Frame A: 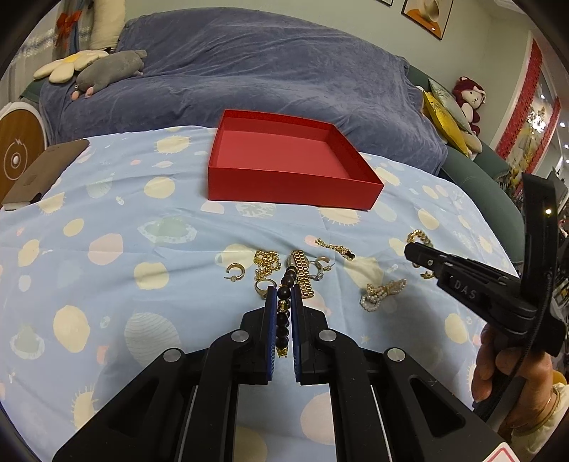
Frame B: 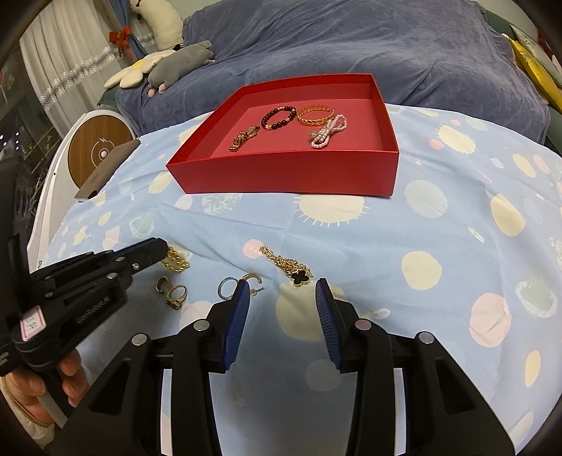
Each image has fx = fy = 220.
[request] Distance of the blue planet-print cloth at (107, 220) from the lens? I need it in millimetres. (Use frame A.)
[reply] 203 millimetres
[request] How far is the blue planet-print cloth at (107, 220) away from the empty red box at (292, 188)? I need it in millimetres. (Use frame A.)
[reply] 240 millimetres
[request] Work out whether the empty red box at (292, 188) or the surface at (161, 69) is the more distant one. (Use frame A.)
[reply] the surface at (161, 69)
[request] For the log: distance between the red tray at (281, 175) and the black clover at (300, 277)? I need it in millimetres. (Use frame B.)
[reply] 93 millimetres
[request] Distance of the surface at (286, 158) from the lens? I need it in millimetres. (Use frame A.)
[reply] 379 millimetres
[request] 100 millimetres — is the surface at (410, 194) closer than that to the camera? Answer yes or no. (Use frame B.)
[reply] no
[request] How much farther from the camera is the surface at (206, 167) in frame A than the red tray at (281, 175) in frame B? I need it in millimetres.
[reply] 118 millimetres
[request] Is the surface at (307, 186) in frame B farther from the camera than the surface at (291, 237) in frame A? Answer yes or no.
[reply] no
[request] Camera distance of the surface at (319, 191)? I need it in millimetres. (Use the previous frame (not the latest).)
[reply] 284 millimetres
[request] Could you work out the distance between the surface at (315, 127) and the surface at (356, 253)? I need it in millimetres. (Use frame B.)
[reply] 199 millimetres
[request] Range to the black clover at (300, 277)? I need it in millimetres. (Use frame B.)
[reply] 159 millimetres
